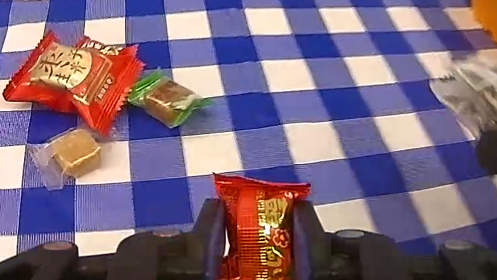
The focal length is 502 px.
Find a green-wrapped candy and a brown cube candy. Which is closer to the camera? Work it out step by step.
Green-wrapped candy: pixel (168, 99), depth ≈ 26.2 cm
Brown cube candy: pixel (74, 153), depth ≈ 23.2 cm
Depths: 23.2 < 26.2
Closer to the camera: brown cube candy
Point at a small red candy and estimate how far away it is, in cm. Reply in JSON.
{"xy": [262, 240], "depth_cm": 14.1}
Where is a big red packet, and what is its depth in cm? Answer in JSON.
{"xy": [71, 78], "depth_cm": 24.8}
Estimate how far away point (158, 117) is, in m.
0.263
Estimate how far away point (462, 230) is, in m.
0.234
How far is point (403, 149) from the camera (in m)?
0.271
